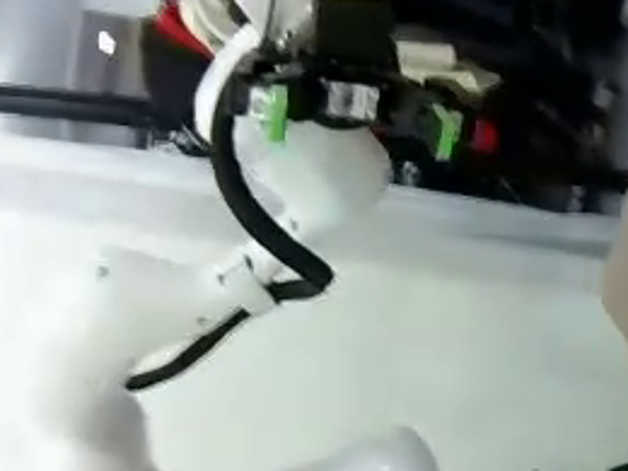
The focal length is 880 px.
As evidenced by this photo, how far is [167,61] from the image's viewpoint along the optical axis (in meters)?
2.027

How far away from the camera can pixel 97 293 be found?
75.5 cm

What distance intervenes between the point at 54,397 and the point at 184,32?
54.56 inches

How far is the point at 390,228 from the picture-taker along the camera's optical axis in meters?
2.103

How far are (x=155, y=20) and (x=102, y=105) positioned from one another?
0.265 metres

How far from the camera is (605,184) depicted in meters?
2.465

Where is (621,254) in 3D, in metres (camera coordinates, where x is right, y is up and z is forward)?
(0.332, -0.020, 0.909)

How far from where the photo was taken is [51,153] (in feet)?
7.113

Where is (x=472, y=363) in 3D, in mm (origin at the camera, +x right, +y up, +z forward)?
(364, -297, 1996)

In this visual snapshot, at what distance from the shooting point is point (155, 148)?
232.6 cm

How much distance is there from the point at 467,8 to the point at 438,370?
821mm

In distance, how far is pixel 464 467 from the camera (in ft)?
6.912

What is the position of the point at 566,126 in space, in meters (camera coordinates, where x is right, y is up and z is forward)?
(0.832, 0.370, 2.824)

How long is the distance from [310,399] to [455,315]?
38.6 centimetres

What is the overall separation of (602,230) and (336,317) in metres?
0.881

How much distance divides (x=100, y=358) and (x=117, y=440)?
8.1cm

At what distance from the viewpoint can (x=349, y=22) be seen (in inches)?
22.43

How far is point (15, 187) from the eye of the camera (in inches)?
75.26
